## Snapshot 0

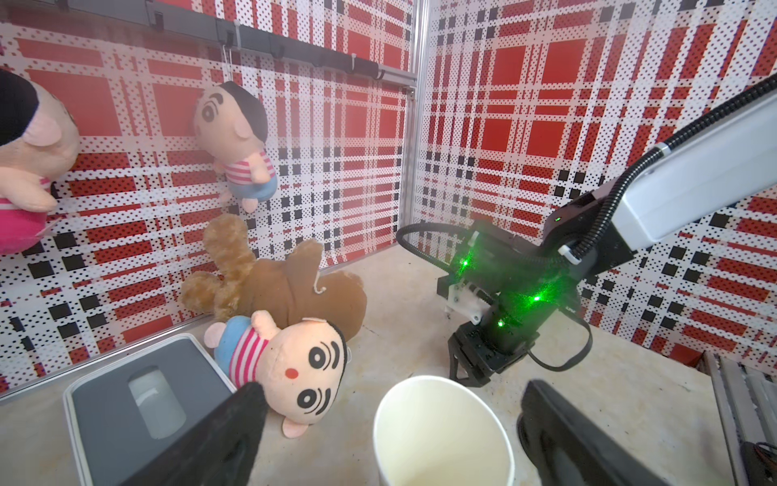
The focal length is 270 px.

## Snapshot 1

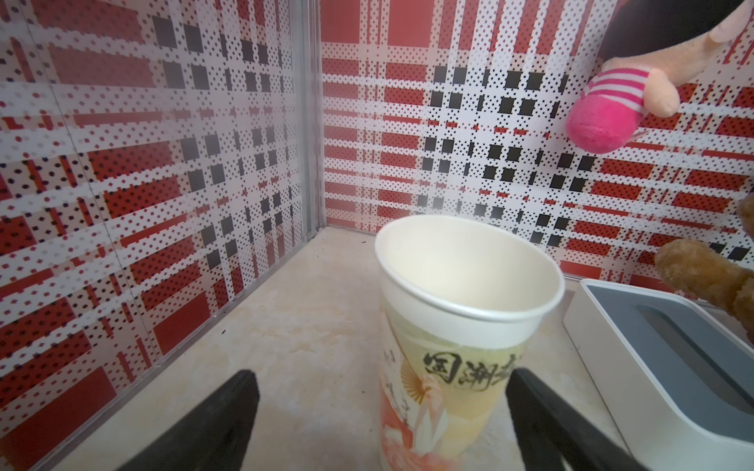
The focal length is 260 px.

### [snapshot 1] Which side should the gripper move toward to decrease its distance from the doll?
right

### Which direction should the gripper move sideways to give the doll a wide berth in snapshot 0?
right

